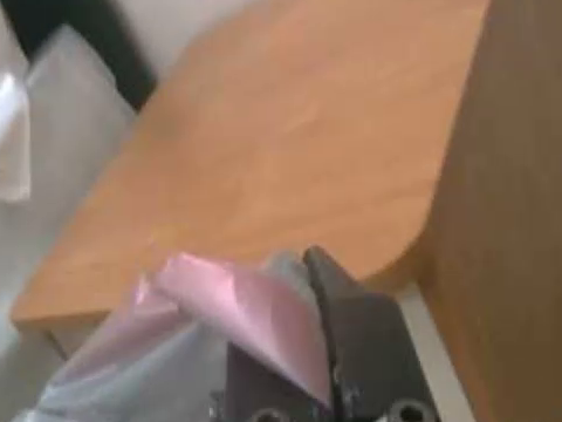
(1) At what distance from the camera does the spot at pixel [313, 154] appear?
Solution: 338 millimetres.
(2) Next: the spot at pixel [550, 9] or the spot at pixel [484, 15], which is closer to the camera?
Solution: The spot at pixel [484, 15].
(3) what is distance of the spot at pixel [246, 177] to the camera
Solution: 372 millimetres.
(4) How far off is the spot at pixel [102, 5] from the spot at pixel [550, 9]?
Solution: 507 millimetres.
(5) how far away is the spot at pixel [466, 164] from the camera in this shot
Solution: 284 millimetres.
